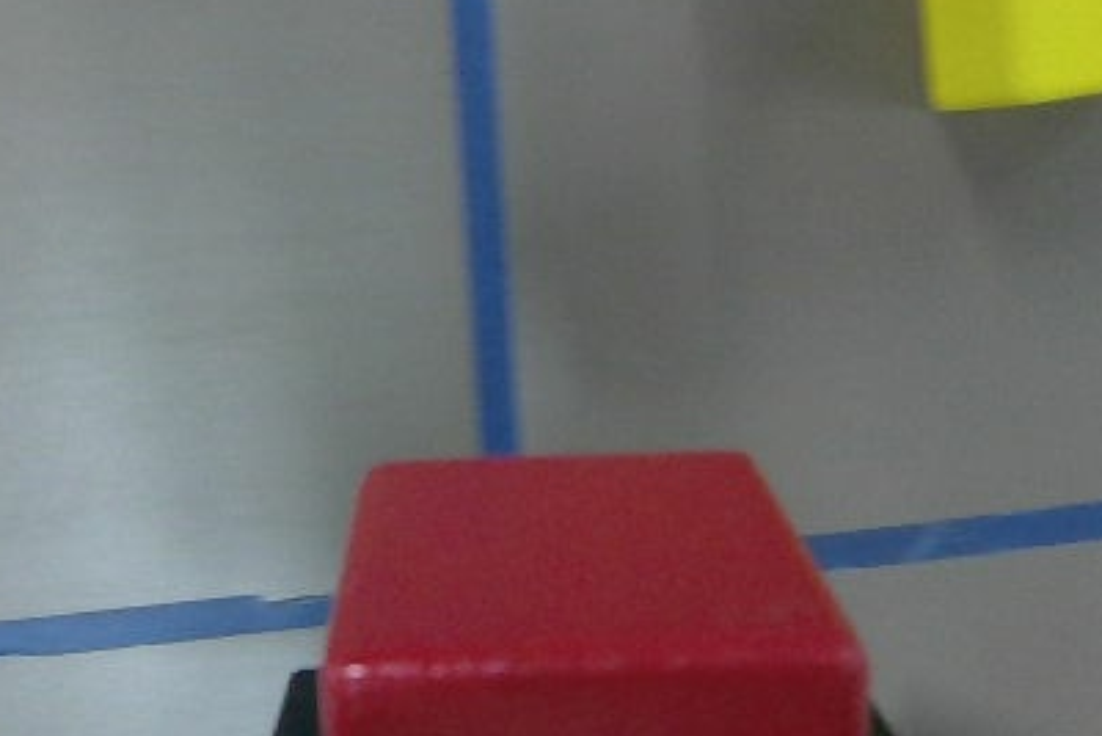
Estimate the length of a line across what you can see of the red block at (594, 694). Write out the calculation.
Physical size ≈ 5.1 cm
Edge pixels: (320, 694), (866, 694)
Size in pixels = 866 − 320 = 546 px
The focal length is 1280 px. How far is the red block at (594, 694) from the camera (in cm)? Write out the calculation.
Distance = focal length × physical size ÷ size in pixels = 1280 × 5.1 ÷ 546 = 12.0 cm
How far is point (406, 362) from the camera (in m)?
0.313
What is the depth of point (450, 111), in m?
0.307
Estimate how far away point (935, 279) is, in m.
0.314
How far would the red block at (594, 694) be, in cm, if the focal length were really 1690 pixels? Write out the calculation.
Distance = focal length × physical size ÷ size in pixels = 1690 × 5.1 ÷ 546 = 15.8 cm
